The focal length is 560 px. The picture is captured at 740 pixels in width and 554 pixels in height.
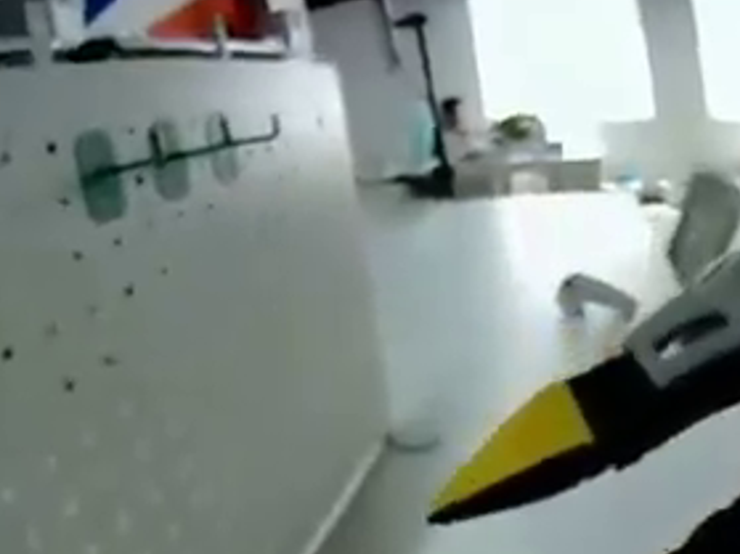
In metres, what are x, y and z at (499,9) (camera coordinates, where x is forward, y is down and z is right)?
(4.981, -2.637, 1.274)

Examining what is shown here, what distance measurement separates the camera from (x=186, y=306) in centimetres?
29.9

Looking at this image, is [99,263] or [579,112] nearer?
[99,263]

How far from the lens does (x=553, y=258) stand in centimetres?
113.3

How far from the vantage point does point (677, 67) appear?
15.304 ft

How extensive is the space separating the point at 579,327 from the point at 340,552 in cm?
50.7

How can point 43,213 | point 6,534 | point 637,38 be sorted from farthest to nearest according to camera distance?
1. point 637,38
2. point 43,213
3. point 6,534

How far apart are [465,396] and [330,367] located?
234 millimetres

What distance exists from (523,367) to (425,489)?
0.260 m

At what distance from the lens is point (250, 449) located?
0.347m

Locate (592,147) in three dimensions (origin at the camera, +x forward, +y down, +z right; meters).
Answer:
(5.019, -1.283, 2.120)

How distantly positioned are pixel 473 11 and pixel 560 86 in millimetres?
1099

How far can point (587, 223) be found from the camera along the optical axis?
1.402 m

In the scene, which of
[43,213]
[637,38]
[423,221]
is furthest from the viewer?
[637,38]

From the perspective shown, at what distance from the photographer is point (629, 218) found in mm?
1407

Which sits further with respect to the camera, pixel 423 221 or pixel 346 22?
pixel 346 22

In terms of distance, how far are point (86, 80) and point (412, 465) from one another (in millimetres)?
430

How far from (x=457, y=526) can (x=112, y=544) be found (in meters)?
0.284

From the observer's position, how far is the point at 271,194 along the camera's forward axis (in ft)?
1.268

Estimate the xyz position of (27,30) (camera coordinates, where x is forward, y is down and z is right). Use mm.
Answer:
(2223, -1282, -1638)

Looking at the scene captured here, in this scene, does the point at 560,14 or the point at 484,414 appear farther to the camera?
the point at 560,14

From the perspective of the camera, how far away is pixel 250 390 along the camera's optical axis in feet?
1.158

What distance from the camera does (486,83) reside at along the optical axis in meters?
5.119
